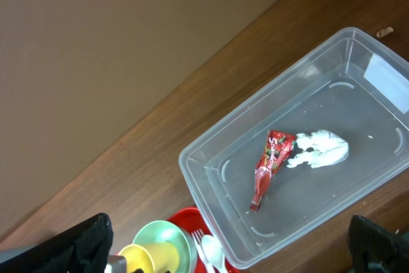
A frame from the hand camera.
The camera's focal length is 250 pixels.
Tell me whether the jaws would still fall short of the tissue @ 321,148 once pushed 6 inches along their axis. yes
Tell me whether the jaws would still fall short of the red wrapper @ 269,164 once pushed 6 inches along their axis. yes
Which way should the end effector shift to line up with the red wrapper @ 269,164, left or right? right
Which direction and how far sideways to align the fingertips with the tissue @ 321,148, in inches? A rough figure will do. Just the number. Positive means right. 5
